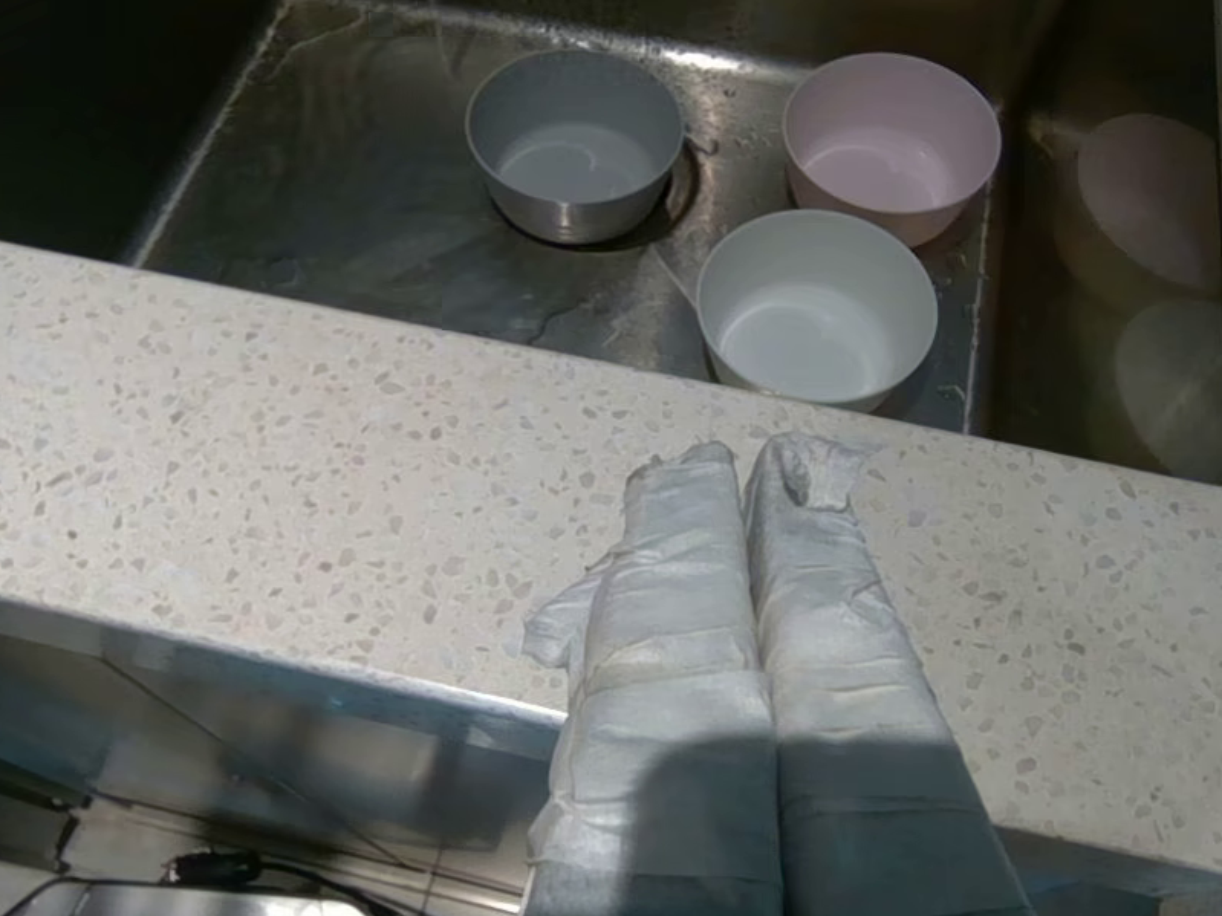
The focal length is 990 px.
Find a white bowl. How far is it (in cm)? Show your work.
Position in the image: (817, 306)
Edges: (696, 282), (937, 330)
Apparent size = √((937 - 696)² + (330 - 282)²) = 246 px
Real size ≈ 12.9 cm
Distance = focal length · real size / apparent size = 990 · 12.9 / 246 = 51.9 cm
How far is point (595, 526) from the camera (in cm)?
24.1
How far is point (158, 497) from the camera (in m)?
0.243
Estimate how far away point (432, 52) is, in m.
0.666
